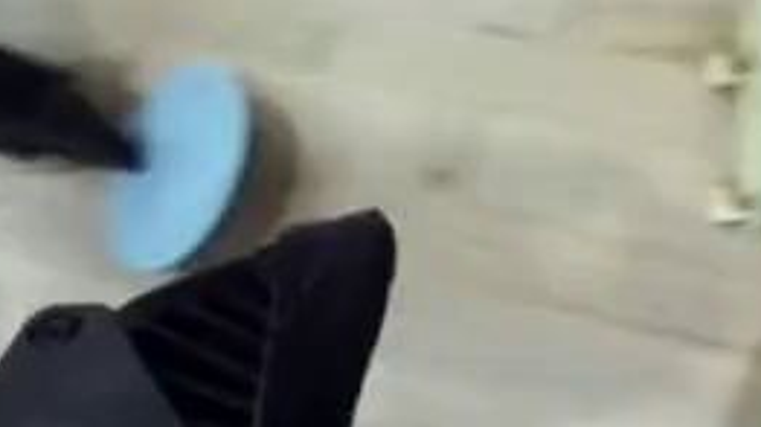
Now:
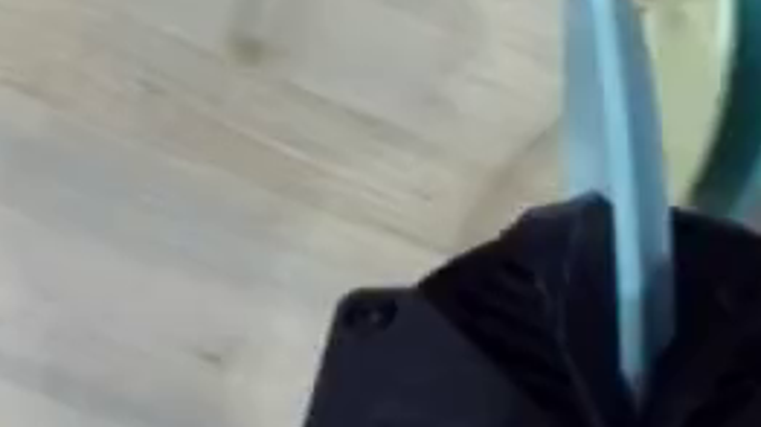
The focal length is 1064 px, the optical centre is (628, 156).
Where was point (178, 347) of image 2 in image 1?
out of view
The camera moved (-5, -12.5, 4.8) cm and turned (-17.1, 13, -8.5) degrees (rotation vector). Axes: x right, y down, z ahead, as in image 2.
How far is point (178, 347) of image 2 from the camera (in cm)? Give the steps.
In image 1: out of view, so can't triangulate
Depth by eye ≈ 44.5 cm
